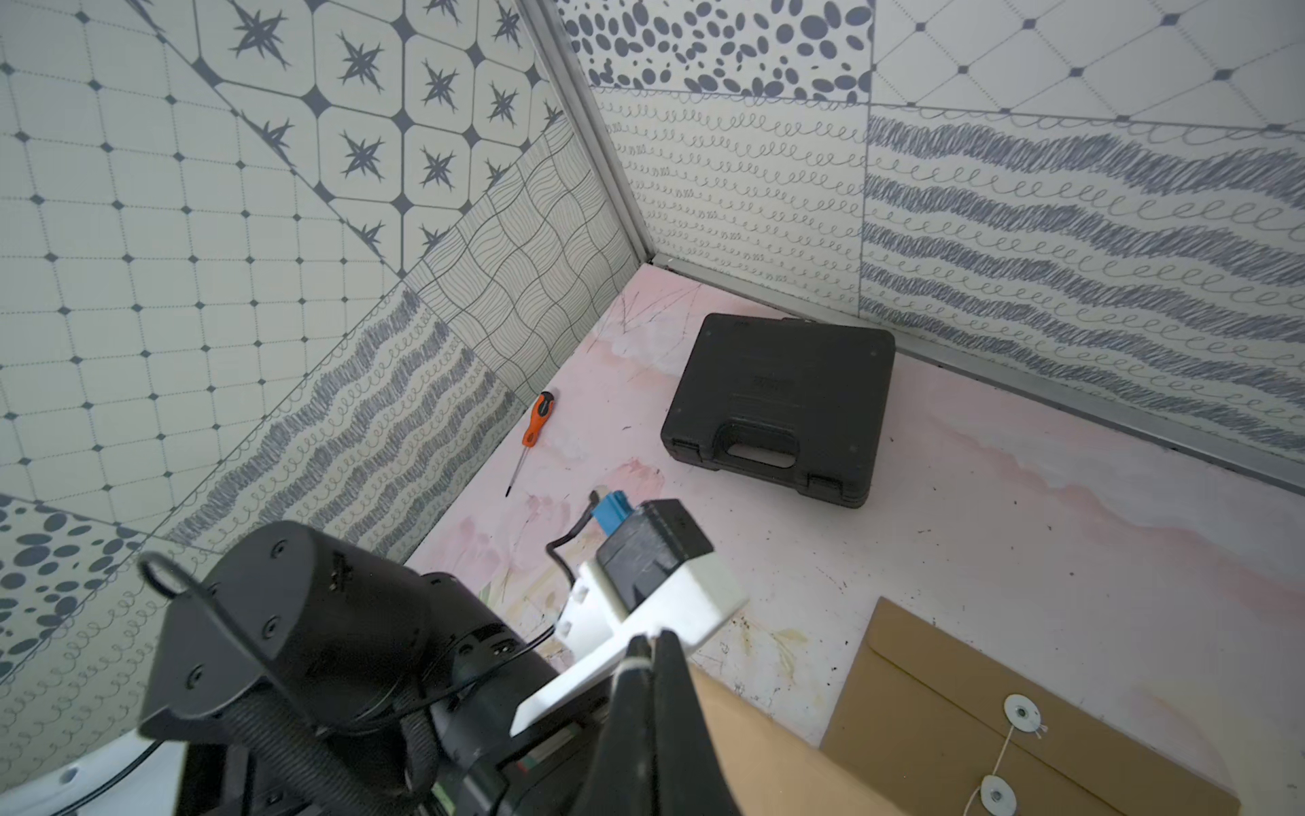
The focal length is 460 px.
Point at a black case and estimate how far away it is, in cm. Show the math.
Pixel: (781, 383)
Opposite edges: (680, 382), (881, 421)
Span in pixels = sqrt((881 - 680)^2 + (421 - 382)^2) = 205 px
Real span: about 22.7 cm
Distance = focal length * real span / span in pixels = 460 * 22.7 / 205 = 50.9 cm
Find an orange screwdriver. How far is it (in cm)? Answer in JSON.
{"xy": [541, 412], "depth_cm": 69.7}
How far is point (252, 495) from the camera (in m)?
0.526
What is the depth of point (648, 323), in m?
0.733
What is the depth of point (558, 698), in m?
0.158
